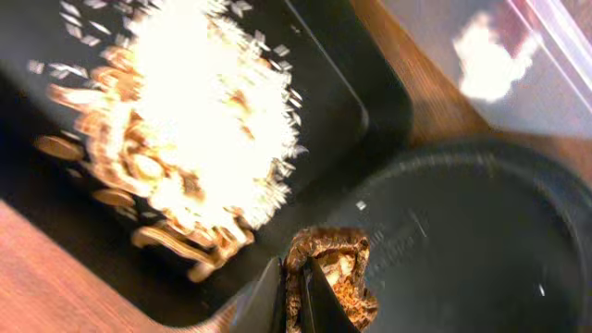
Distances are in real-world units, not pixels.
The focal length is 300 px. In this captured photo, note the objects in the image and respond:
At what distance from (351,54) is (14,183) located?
0.19 m

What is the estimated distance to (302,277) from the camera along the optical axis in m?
0.08

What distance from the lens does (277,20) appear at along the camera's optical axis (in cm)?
18.7

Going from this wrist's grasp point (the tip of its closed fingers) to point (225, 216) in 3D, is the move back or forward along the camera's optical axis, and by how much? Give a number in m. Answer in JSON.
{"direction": "forward", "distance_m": 0.101}

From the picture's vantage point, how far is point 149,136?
0.18m

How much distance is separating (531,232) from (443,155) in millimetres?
120

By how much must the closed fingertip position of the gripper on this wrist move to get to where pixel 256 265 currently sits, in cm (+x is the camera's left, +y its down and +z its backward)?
(2.4, 2.9, -9.5)

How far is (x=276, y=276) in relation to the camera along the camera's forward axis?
79mm

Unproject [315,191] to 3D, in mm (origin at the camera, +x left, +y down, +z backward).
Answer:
(-13, 16, -206)

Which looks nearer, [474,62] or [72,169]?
[72,169]

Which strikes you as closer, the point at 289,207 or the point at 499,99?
the point at 289,207

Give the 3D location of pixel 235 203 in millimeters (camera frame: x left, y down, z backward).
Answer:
(40, 23, -197)

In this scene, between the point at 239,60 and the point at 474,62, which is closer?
the point at 239,60

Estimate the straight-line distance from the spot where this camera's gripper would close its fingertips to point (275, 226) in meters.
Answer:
0.11

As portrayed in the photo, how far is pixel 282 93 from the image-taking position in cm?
19.4

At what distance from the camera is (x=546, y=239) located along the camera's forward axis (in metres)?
0.26

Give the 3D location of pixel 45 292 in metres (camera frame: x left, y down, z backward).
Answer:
(0.153, 0.076, -0.181)

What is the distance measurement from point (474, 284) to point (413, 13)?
0.733ft

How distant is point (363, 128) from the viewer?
0.21 meters

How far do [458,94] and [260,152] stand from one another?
6.15 inches

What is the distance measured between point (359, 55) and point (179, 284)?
179 mm

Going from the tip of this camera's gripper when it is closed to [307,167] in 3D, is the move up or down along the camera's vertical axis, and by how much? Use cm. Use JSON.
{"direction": "up", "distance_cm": 3.3}

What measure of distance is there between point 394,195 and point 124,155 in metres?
0.18

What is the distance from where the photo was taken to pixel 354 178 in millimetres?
200

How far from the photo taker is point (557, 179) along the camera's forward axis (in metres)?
0.25
